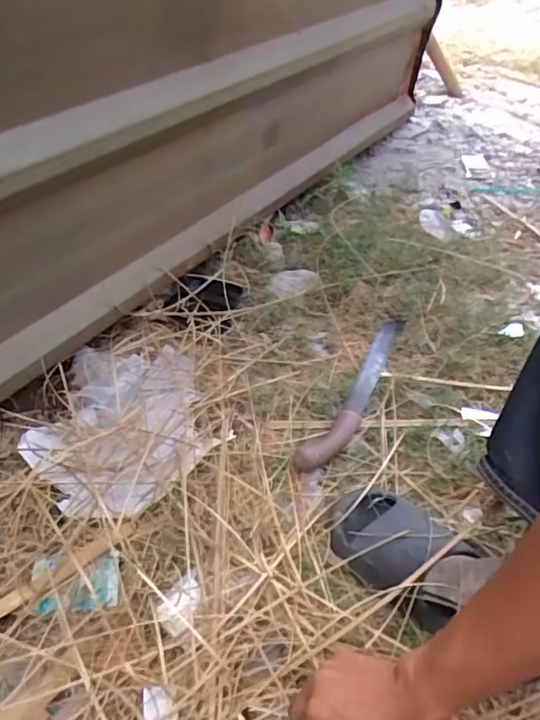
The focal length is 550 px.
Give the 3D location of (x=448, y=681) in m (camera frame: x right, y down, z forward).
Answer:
(0.138, 0.249, 0.428)

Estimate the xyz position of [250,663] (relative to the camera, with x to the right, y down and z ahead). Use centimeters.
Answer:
(-2.0, 30.5, 55.5)

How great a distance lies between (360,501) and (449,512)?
0.436 ft

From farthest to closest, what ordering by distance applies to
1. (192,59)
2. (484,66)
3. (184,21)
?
(484,66) → (192,59) → (184,21)

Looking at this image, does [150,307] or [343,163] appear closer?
[150,307]

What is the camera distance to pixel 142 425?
0.773 meters

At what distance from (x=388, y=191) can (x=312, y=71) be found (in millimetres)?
351

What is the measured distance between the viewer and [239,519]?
698 mm

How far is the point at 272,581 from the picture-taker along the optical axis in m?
0.596

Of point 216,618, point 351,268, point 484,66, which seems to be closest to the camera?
point 216,618

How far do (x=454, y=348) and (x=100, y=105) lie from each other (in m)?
0.650

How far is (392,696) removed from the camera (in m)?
0.464

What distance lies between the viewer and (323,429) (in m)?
0.809

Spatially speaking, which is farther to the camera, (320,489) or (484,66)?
(484,66)

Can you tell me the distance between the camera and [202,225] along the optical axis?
0.961 metres

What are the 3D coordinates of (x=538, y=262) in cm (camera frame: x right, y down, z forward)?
(58.3, -21.1, 119.4)

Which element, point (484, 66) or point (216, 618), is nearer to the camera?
point (216, 618)

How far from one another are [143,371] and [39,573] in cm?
31.3

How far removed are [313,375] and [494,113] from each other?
1353 millimetres

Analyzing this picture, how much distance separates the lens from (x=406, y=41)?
141.1 centimetres

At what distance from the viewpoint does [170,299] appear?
97.3 cm

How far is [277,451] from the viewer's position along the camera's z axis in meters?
0.755

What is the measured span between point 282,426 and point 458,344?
0.353 metres
